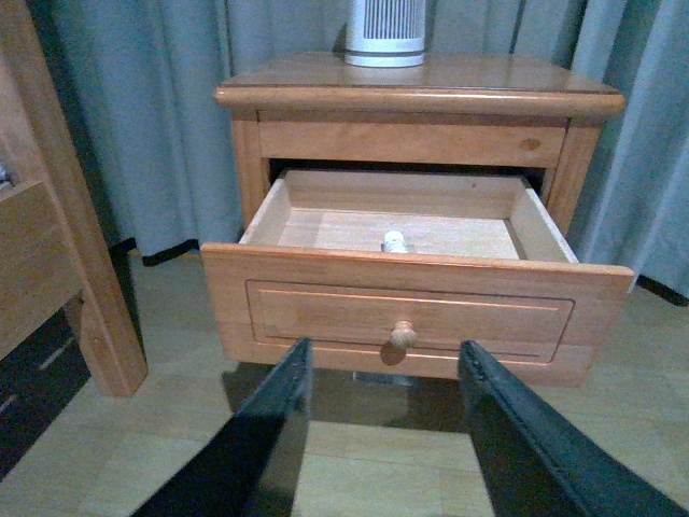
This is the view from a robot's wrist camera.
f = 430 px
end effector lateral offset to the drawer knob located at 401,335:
Right by 4.0cm
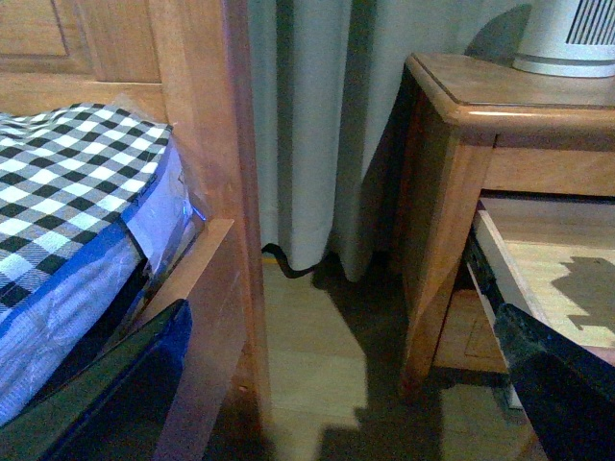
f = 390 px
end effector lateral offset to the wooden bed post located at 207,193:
Left by 10.1cm
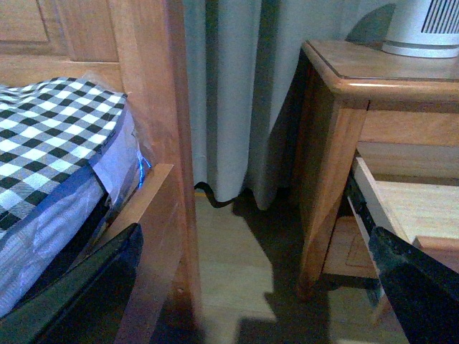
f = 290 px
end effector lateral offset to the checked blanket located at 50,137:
Left by 15.1cm
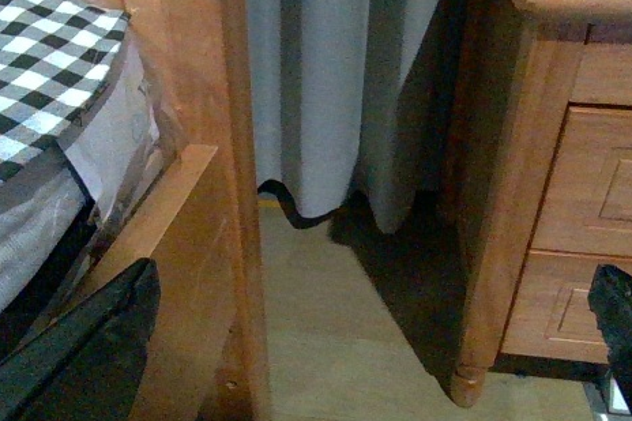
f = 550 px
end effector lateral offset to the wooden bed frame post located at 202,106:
Left by 8.7cm
